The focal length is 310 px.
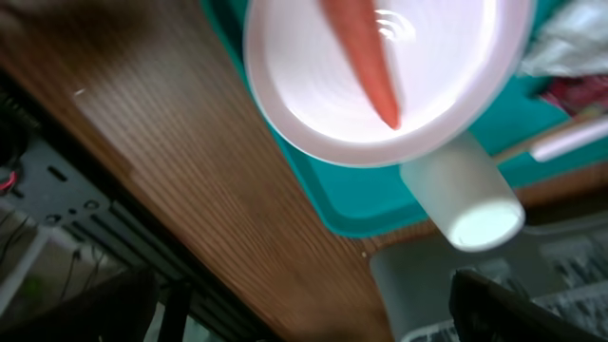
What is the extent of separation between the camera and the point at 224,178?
279 mm

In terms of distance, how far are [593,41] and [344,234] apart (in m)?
0.245

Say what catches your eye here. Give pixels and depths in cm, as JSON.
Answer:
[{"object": "plate", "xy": [313, 104], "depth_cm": 23.5}]

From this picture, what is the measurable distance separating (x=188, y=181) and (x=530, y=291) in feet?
1.130

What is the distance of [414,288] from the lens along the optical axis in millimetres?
335

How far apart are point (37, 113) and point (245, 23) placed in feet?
0.533

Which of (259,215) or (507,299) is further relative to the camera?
(259,215)

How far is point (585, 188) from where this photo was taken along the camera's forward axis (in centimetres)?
34.5

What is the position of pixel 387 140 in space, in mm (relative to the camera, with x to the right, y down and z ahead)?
(68, -27, 257)

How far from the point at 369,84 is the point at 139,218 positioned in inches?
9.31

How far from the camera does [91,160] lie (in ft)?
0.824

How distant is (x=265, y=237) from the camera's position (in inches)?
13.20

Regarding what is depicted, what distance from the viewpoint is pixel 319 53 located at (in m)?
0.213

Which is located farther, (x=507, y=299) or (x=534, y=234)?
(x=534, y=234)

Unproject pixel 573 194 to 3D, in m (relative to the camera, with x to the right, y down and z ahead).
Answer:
(0.307, 0.026, 0.349)

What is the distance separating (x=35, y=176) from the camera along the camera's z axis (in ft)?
0.748

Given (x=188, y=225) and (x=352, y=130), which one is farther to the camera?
(x=188, y=225)

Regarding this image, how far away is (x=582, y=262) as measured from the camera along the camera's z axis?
30.4 cm
